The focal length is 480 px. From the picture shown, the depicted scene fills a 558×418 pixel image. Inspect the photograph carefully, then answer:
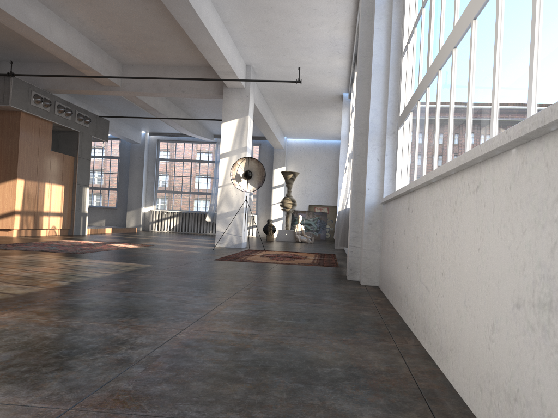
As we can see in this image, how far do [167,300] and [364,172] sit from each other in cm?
271

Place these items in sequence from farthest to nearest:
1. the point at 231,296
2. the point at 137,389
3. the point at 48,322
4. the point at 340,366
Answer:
the point at 231,296, the point at 48,322, the point at 340,366, the point at 137,389

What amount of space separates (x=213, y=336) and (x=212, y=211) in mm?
16792

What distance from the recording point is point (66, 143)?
1264 centimetres

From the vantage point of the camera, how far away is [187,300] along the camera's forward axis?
11.3ft

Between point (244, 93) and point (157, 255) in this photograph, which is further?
point (244, 93)

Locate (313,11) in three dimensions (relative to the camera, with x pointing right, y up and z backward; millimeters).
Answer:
(219, 3304, -7641)

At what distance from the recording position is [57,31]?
27.3 ft

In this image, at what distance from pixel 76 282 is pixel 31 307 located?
1195 mm

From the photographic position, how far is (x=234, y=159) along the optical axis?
10465mm

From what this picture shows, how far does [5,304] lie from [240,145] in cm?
782

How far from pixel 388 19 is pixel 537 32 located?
3.73 m

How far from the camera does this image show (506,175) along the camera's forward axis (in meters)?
1.37

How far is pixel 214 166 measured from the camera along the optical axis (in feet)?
64.0

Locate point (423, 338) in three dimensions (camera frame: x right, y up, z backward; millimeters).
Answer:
(627, -603, -2448)

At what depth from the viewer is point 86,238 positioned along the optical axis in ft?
36.5

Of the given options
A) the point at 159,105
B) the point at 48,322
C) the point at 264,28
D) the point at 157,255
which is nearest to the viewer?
the point at 48,322

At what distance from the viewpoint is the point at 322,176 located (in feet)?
63.1

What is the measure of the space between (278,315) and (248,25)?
6645 millimetres

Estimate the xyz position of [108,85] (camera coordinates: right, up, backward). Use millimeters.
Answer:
(-4289, 3001, -10807)

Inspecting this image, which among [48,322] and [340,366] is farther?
[48,322]

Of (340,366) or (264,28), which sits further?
(264,28)

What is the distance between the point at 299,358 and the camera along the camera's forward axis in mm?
2092
